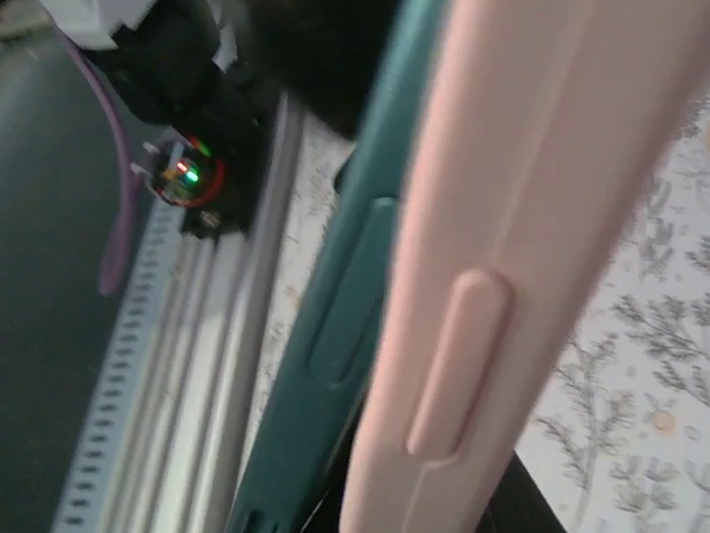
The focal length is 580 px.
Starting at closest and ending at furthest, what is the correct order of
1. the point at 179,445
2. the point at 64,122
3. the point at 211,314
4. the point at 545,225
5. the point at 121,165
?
the point at 545,225, the point at 179,445, the point at 211,314, the point at 121,165, the point at 64,122

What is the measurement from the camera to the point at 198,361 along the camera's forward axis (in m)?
0.437

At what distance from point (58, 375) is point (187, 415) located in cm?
15.4

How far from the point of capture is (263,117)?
52.1 cm

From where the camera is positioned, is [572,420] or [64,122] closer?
[572,420]

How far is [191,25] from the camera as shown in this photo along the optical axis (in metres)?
0.425

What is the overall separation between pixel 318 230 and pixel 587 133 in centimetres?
40.3

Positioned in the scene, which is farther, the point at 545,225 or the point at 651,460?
the point at 651,460

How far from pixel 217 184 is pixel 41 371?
21.6 cm

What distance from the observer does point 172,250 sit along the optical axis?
50.8 centimetres

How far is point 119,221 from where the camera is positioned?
1.844 feet

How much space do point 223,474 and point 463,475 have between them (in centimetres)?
36.1

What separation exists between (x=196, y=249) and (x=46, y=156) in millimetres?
321

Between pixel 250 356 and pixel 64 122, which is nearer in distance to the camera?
pixel 250 356

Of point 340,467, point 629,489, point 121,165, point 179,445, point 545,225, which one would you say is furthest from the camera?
point 121,165

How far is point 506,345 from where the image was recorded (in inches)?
2.05

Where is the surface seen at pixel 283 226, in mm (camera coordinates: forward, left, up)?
(465, 55, 32)

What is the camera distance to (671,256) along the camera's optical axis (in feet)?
0.990

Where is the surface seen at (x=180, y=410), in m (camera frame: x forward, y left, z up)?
(0.424, 0.120, -0.100)

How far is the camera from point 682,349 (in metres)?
0.279

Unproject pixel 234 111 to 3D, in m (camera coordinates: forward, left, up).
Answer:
(0.487, 0.098, 0.128)

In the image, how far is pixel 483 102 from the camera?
42 millimetres

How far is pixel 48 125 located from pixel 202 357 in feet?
1.505
